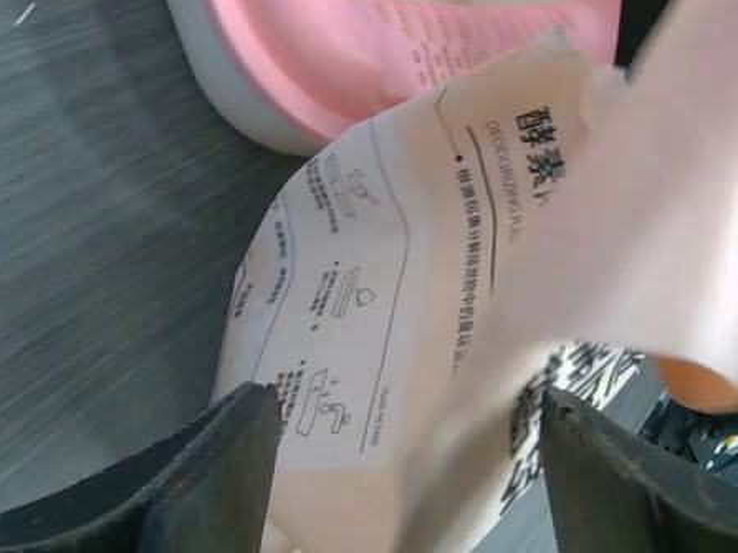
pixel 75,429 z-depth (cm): 27
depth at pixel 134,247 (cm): 29
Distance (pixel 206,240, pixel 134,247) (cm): 3
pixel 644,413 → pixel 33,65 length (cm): 47
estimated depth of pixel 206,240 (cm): 31
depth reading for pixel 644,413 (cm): 51
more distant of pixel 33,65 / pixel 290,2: pixel 33,65
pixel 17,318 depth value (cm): 26
